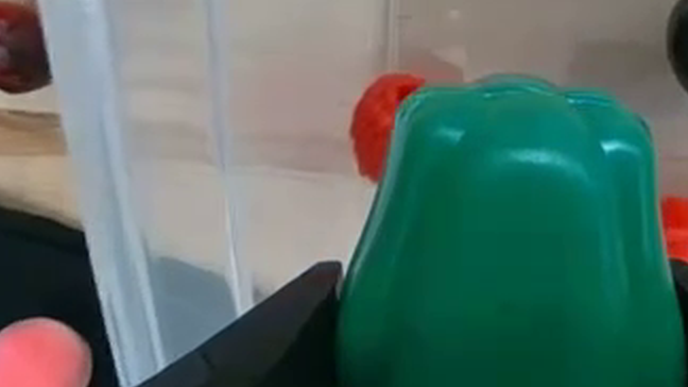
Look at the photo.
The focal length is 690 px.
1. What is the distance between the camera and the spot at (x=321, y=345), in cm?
8.9 cm
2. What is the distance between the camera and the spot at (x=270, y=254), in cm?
20.7 cm
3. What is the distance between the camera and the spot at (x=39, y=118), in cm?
21.0 cm
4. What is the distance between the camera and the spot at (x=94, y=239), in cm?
22.1 cm
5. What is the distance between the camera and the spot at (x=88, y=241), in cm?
22.3 cm
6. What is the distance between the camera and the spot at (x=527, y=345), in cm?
7.6 cm
